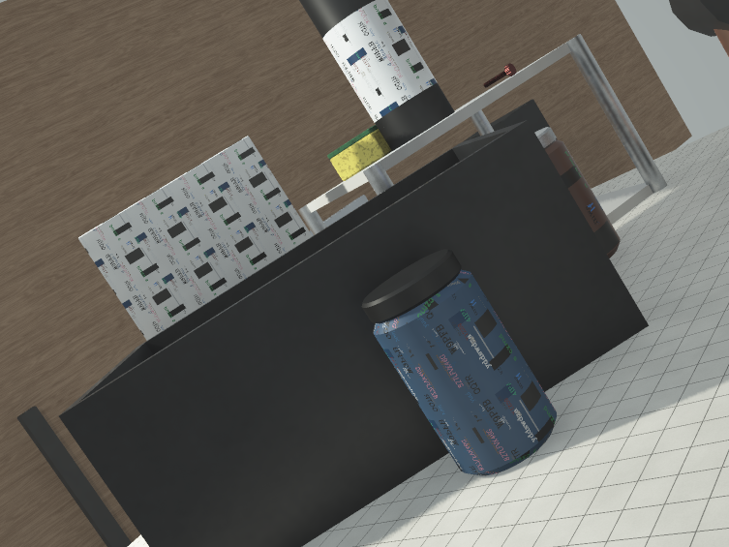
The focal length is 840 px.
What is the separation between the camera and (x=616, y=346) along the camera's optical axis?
23.41 inches

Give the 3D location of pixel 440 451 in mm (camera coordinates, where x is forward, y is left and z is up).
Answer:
(594, -54, -126)

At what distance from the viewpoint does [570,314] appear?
23.24 inches

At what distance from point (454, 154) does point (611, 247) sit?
0.579ft

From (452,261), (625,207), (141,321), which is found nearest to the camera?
(452,261)

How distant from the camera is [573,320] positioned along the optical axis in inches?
23.27

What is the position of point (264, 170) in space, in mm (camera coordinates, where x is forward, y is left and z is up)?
(913, 109, 112)

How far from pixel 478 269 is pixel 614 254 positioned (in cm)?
28.5

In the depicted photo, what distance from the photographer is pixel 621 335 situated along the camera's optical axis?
0.594 m

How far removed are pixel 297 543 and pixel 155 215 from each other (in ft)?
1.390

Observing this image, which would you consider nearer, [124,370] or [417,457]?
[417,457]

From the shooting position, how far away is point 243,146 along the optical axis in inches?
35.75

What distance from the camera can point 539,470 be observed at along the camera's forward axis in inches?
19.26

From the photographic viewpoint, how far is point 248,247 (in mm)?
908

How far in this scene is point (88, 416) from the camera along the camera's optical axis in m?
0.576

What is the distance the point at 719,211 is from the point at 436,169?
0.861ft

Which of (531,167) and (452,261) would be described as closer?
(452,261)
